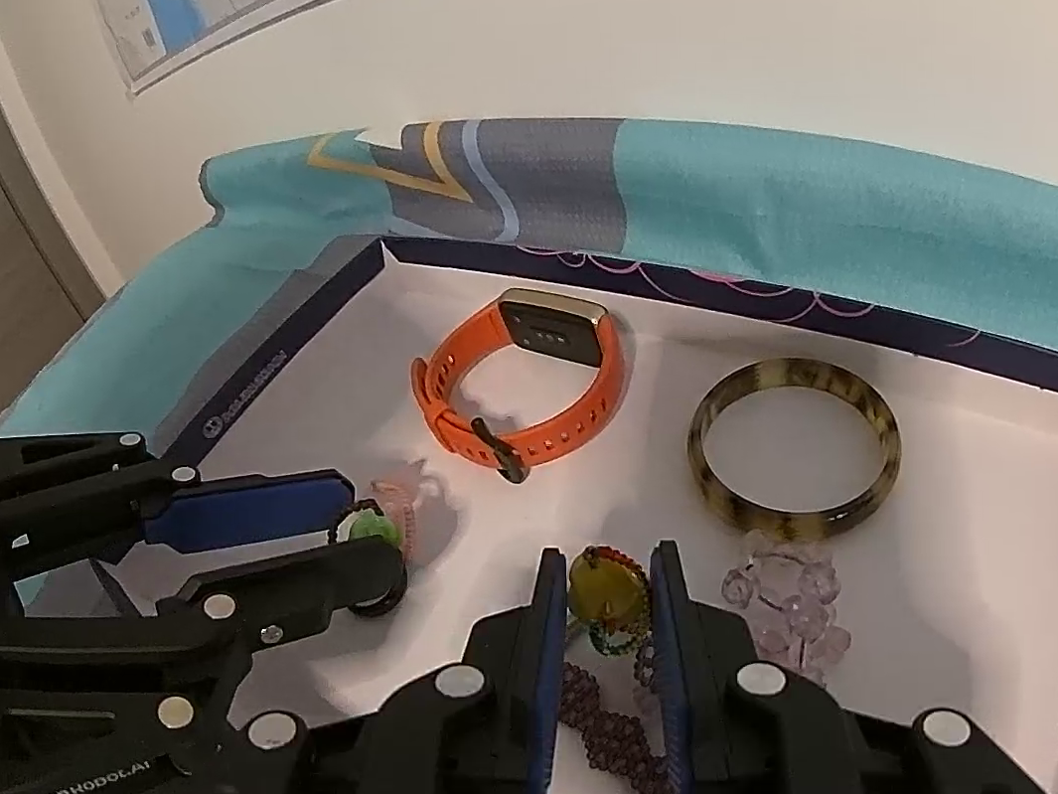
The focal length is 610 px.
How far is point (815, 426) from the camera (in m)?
0.18
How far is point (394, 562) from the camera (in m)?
0.14
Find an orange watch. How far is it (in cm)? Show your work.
Location: (563, 327)
Opposite edges: (440, 442), (611, 320)
Size in the image = √((611 − 440)² + (442 − 320)²) = 210 px
Physical size ≈ 6.6 cm
Depth = focal length × physical size / size in the image = 610 × 6.6 / 210 = 19.2 cm
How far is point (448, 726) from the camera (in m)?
0.07
